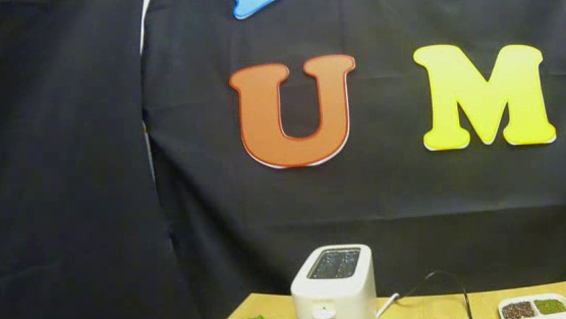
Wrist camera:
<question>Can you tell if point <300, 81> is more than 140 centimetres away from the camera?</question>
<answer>No.</answer>
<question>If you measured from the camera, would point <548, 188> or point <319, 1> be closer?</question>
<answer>Point <548, 188>.</answer>
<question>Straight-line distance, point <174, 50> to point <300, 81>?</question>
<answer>39 centimetres.</answer>
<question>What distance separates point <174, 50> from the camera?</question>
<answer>85 centimetres.</answer>
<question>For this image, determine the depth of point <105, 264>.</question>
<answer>65 centimetres.</answer>
